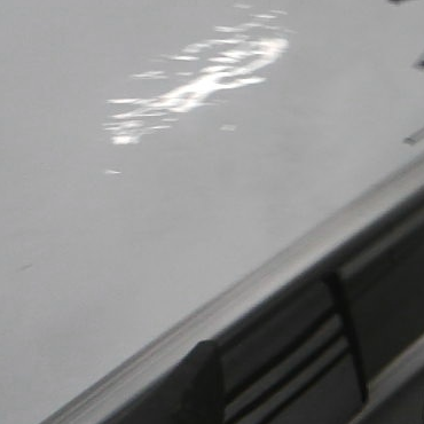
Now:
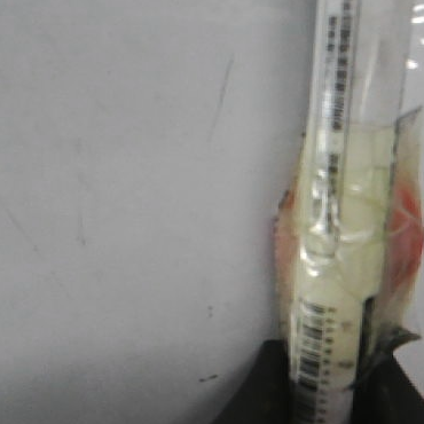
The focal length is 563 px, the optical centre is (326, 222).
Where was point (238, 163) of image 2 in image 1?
[2, 157]
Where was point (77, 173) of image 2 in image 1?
out of view
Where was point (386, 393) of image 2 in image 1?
on the gripper
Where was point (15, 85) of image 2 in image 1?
out of view
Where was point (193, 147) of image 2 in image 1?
out of view
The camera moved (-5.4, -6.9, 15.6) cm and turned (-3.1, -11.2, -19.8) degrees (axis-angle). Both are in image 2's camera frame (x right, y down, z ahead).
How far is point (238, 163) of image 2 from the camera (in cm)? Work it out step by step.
In image 1: (2, 157)
Lens distortion: too large to triangulate
Depth ≈ 11.3 cm
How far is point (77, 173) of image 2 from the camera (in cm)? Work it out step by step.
In image 1: out of view, so can't triangulate
Depth ≈ 10.8 cm
